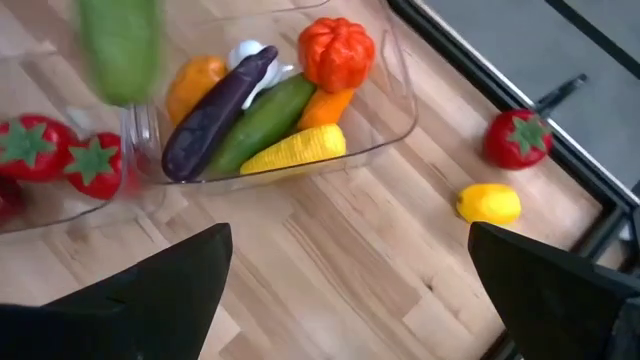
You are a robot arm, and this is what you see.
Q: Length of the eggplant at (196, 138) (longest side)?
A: 5.7 inches.
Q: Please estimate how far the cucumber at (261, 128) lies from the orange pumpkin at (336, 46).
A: 4.5 inches.
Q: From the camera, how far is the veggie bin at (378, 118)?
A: 16.0 inches.
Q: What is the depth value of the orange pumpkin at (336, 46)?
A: 12.6 inches.
